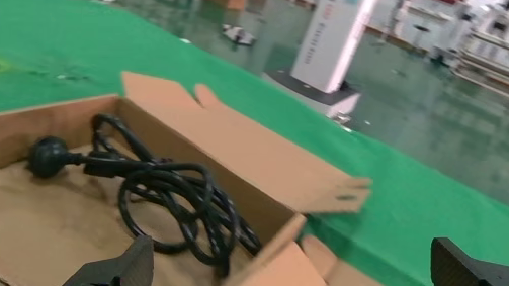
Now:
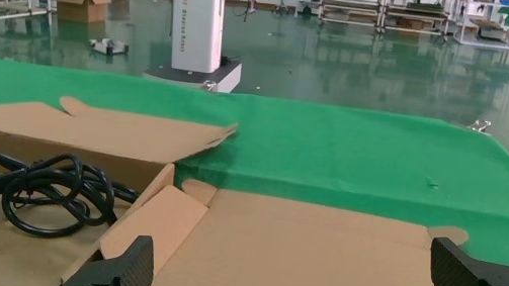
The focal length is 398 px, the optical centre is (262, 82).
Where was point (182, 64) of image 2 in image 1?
[302, 75]
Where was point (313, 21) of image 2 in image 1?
[443, 72]
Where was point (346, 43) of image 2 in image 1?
[472, 106]
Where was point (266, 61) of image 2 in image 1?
[382, 98]
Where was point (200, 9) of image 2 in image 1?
[337, 28]
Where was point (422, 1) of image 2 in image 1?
out of view
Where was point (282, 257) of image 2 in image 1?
out of view
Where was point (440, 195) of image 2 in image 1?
out of view
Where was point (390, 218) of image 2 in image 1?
out of view
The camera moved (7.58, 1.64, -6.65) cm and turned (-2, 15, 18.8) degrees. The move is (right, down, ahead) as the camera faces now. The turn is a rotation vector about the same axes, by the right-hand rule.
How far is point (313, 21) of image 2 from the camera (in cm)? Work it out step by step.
Match in image 1: (443, 72)
Lens distortion: small
With the camera's turn undone = (443, 72) rotated by (2, -15, -18.8) degrees = (317, 22)
Parallax in x = 317 − 313 = 4 px, too small to triangulate
Depth ≈ 632.4 cm
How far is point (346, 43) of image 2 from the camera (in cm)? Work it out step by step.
Match in image 1: (472, 106)
Lens distortion: small
With the camera's turn undone = (472, 106) rotated by (2, -15, -18.8) degrees = (349, 44)
Parallax in x = 349 − 346 = 3 px, too small to triangulate
Depth ≈ 515.9 cm
